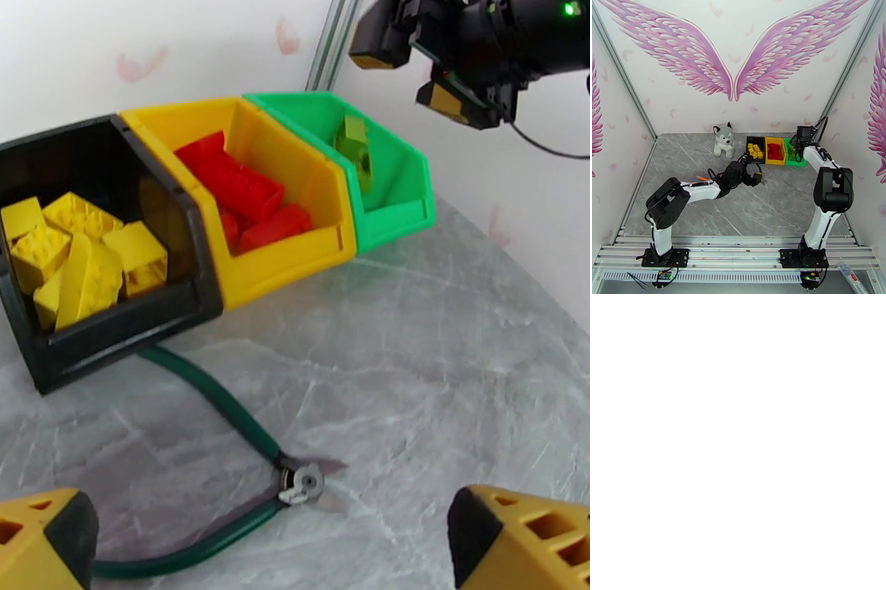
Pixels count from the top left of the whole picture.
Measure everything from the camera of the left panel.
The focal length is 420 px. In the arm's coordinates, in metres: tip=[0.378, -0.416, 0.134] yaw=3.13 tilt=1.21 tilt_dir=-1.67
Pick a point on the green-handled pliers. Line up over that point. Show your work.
Green-handled pliers: at (232, 407)
Going straight down, the gripper lands at: (223, 564)
Gap right in the image ≈ 0.000 m
Gap up in the image ≈ 0.088 m
Image right, in the arm's axes = (cos(yaw), sin(yaw)) = (cos(3.13), sin(3.13)) = (-1.000, 0.012)
Image up, in the arm's axes = (-sin(yaw), cos(yaw)) = (-0.012, -1.000)
Move = gap right × image right + gap up × image up = 0.000 × (-1.000, 0.012) + 0.088 × (-0.012, -1.000) = (-0.001, -0.088) m
Goal = tip + move = (0.378, -0.416) + (-0.001, -0.088) = (0.377, -0.504) m
Distance to move = √((-0.001)² + (-0.088)²) = 0.088 m
Lined up already (within 0.02 m)? 0.088 ≥ 0.02, so no
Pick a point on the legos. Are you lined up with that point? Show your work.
Legos: at (90, 282)
Going straight down, the gripper lands at: (223, 564)
Gap right in the image ≈ -0.091 m
Gap up in the image ≈ 0.131 m
Image right, in the arm's axes = (cos(yaw), sin(yaw)) = (cos(3.13), sin(3.13)) = (-1.000, 0.012)
Image up, in the arm's axes = (-sin(yaw), cos(yaw)) = (-0.012, -1.000)
Move = gap right × image right + gap up × image up = -0.091 × (-1.000, 0.012) + 0.131 × (-0.012, -1.000) = (0.089, -0.132) m
Goal = tip + move = (0.378, -0.416) + (0.089, -0.132) = (0.467, -0.548) m
Distance to move = √(0.089² + (-0.132)²) = 0.159 m
Lined up (within 0.02 m)? 0.159 ≥ 0.02, so no
